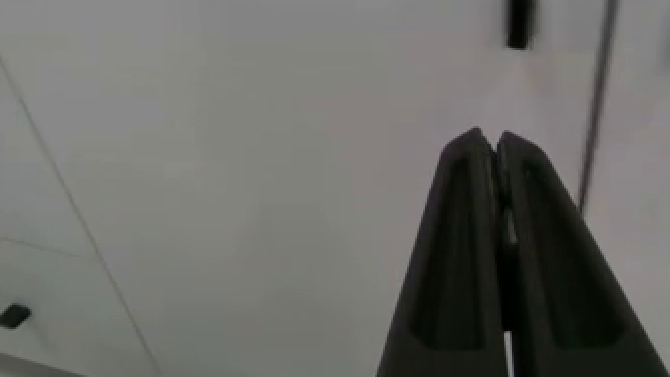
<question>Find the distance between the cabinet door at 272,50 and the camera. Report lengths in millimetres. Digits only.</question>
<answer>355</answer>
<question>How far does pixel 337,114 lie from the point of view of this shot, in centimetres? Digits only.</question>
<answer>36.3</answer>
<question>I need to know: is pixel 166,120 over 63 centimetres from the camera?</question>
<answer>No.</answer>
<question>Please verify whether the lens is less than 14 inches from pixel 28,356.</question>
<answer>No.</answer>
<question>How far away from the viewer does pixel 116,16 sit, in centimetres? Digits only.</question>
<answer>38.3</answer>
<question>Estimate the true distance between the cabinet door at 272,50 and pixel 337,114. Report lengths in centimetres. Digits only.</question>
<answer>4.9</answer>
